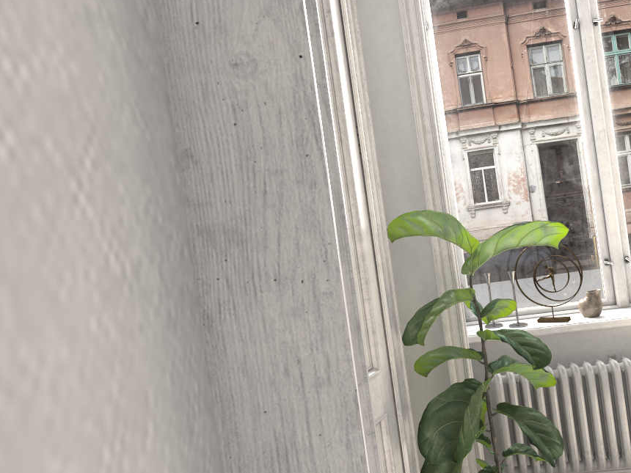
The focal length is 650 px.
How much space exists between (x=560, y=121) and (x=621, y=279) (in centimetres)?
92

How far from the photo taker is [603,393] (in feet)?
10.5

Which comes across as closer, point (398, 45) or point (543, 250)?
point (398, 45)

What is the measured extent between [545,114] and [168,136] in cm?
366

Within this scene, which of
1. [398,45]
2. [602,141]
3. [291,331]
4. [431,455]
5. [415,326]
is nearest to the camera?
[291,331]

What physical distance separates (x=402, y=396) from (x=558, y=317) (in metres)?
1.28

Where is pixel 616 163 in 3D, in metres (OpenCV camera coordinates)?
(1.64, -0.39, 3.53)

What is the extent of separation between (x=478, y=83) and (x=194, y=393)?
3.64m

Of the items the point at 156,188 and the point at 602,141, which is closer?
the point at 156,188

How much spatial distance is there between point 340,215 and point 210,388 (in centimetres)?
109

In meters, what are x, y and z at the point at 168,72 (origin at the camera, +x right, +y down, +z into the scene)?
(-0.05, -0.06, 0.23)

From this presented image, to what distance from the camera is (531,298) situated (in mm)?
3632

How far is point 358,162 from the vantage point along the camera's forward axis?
2463 millimetres

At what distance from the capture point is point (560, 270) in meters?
3.61

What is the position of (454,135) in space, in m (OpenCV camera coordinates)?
(0.78, -0.57, 3.64)

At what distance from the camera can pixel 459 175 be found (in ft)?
12.0

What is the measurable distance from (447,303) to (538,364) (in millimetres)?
410

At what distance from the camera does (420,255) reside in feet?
10.4

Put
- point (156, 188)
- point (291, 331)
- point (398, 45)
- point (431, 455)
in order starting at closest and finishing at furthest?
point (156, 188) → point (291, 331) → point (431, 455) → point (398, 45)

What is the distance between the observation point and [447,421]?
2.52 metres

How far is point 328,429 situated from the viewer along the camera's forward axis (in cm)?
23

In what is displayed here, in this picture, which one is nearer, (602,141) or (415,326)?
(415,326)

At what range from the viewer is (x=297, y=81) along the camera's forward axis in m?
0.22
